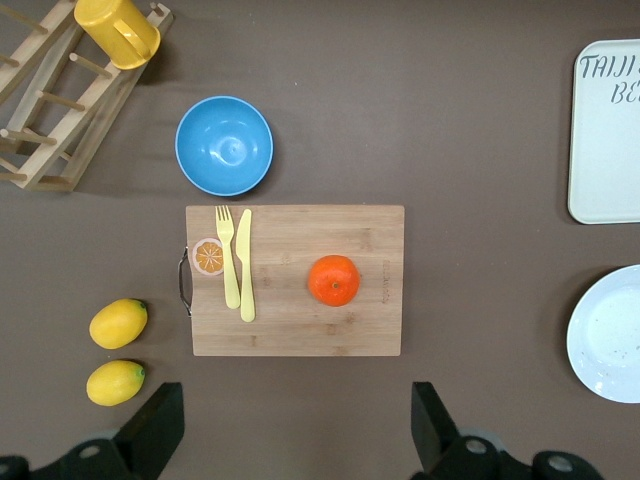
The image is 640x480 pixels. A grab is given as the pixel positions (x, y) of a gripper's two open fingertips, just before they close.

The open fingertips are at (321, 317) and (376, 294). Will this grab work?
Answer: No

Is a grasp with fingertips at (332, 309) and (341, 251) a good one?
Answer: Yes

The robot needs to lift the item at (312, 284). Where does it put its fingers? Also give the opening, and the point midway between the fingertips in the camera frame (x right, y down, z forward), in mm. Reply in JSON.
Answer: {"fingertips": [[303, 283], [364, 276]], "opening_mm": 90, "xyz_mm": [16, 52, 566]}

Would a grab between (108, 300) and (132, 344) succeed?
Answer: Yes

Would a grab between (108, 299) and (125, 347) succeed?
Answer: Yes

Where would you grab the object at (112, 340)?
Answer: [[106, 298], [138, 344]]

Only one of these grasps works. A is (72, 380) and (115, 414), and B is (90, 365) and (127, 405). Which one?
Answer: B

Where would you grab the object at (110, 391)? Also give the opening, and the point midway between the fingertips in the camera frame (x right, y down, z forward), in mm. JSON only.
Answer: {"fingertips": [[98, 359], [139, 399]], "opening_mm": 88, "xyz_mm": [-316, 209, 596]}

